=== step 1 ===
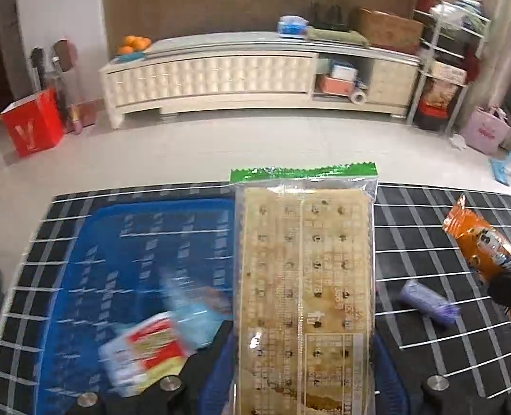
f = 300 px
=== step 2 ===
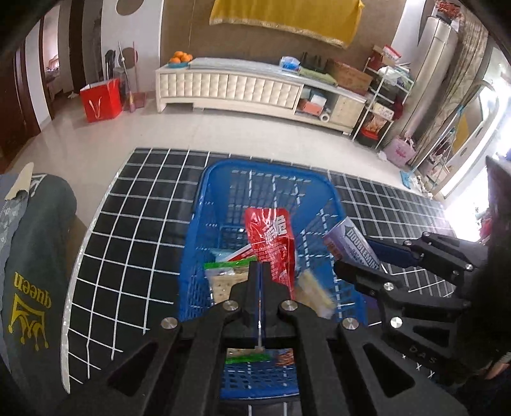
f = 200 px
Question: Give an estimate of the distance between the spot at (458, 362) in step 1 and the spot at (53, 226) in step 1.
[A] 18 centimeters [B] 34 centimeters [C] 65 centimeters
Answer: [C]

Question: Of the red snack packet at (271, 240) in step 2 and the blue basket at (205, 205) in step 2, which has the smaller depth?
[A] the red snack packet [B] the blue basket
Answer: [A]

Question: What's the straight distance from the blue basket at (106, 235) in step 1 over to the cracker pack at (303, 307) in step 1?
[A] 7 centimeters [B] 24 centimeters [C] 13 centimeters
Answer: [B]

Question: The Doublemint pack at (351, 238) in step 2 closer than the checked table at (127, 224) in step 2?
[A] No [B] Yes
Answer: [B]

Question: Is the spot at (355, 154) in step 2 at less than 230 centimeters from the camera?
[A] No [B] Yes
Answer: [B]

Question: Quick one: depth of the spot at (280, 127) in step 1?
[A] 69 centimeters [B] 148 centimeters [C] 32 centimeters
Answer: [B]

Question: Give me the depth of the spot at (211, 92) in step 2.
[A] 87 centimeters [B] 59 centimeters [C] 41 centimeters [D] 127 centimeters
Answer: [D]

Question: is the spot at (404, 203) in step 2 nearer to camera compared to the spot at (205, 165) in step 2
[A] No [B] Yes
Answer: [A]

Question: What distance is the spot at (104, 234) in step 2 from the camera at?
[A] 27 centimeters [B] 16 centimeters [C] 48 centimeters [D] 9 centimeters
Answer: [A]

